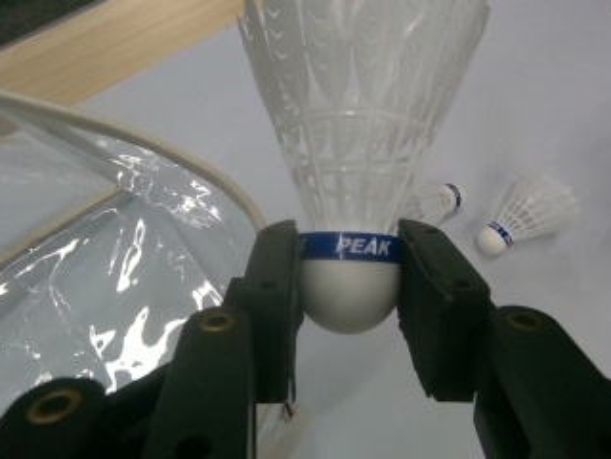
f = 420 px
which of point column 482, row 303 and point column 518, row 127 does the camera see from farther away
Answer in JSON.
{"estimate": "point column 518, row 127"}
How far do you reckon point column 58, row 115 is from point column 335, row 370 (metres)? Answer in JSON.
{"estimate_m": 0.266}
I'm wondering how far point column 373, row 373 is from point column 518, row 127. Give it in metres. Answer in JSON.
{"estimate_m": 0.283}
